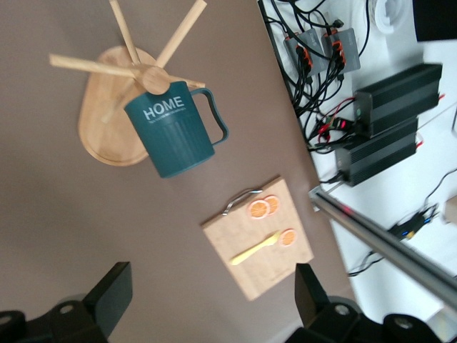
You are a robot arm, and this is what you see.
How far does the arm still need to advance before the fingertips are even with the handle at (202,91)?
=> 0.24 m
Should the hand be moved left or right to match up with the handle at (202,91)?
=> Left
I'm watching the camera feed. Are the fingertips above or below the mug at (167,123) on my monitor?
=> Below
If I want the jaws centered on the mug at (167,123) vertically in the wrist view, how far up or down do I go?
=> Up by 0.11 m
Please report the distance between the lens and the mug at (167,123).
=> 0.31 m
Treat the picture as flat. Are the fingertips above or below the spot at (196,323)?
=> Above
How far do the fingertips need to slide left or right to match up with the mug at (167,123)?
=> Left by 0.06 m
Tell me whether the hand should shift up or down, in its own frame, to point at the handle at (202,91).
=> Up
